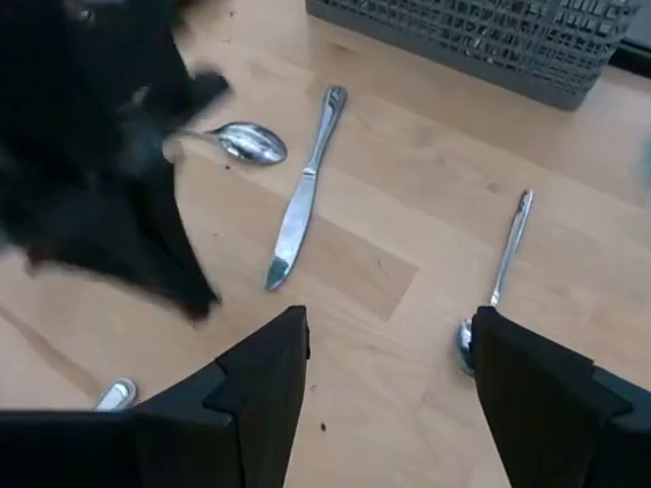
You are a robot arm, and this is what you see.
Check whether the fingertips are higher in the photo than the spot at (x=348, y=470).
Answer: Yes.
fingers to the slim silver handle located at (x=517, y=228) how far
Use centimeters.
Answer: 26.4cm.
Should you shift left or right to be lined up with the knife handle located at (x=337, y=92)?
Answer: Left.
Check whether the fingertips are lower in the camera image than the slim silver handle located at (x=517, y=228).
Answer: Yes.
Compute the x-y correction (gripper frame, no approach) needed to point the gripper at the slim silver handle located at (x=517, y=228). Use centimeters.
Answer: Right by 12.0cm; down by 5.2cm.
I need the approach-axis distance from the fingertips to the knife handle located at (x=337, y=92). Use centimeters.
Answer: 34.7cm.
